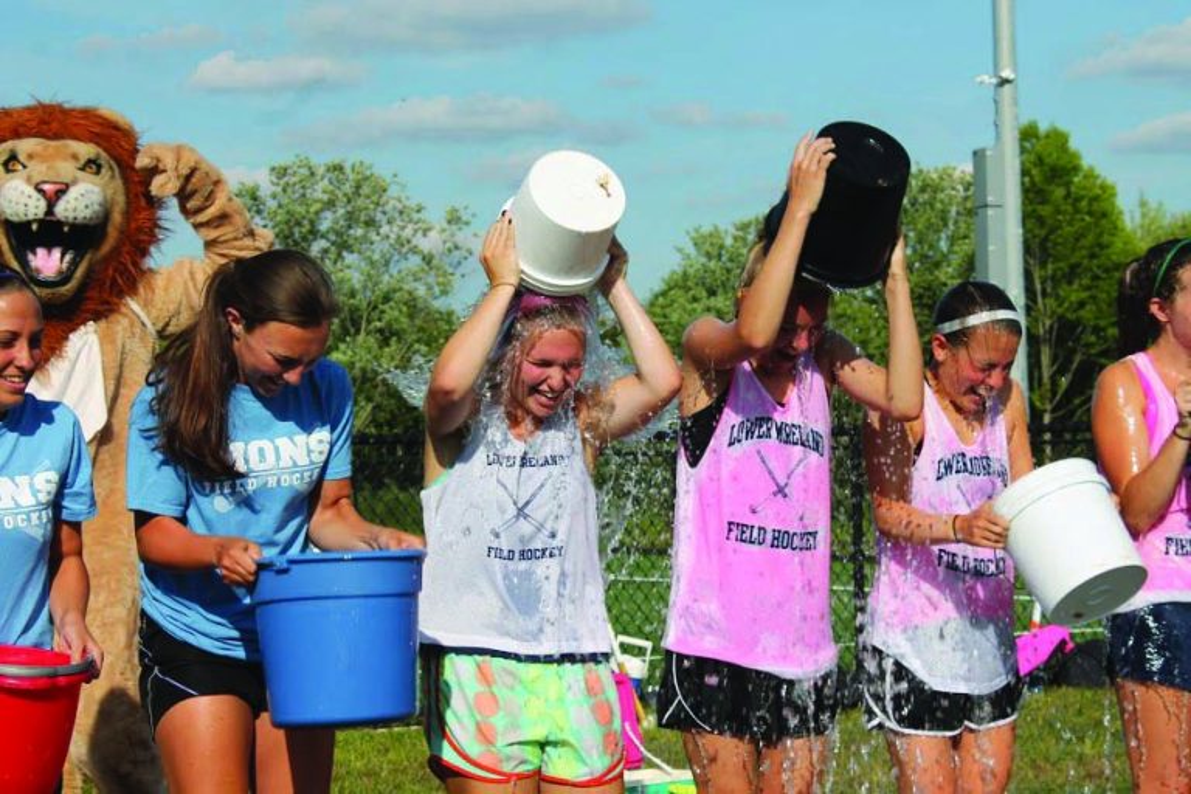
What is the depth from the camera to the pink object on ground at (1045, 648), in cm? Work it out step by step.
Edge pixels: (1016, 661), (1070, 630)
Actual size across the view ~ 34.0 cm
Size in the image = sqrt((1070 - 1016)**2 + (661 - 630)**2) = 62 px
Focal length ~ 2830 px
Depth = focal length * actual size / size in the image = 2830 * 34.0 / 62 = 1551.9 cm
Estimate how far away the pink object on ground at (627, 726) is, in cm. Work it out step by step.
Edge pixels: (624, 672), (635, 770)
Actual size across the view ~ 38.6 cm
Size in the image = sqrt((635 - 624)**2 + (770 - 672)**2) = 99 px
Depth = focal length * actual size / size in the image = 2830 * 38.6 / 99 = 1103.4 cm
